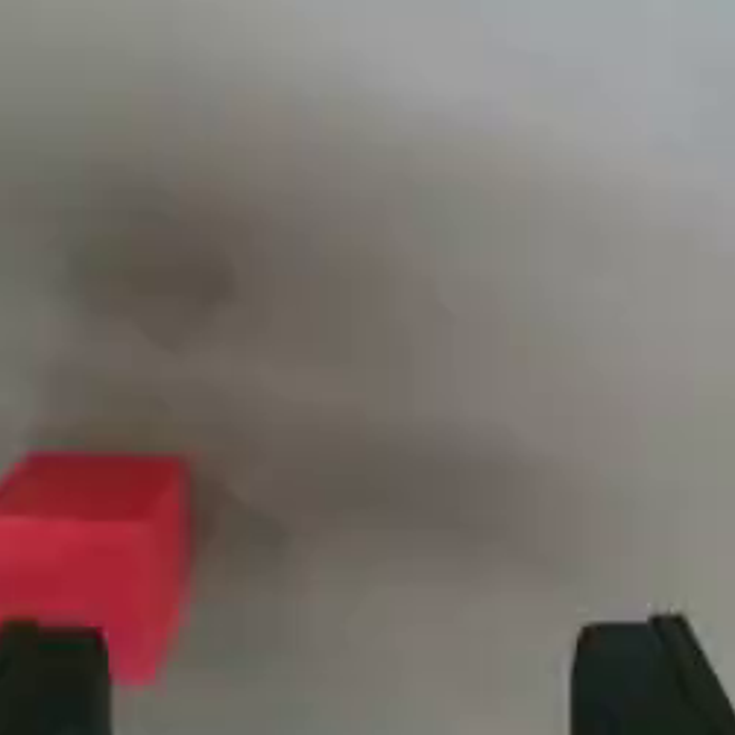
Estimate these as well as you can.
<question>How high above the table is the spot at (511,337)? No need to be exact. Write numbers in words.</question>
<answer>zero centimetres</answer>
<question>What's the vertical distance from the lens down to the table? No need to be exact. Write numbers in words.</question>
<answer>twenty-three centimetres</answer>
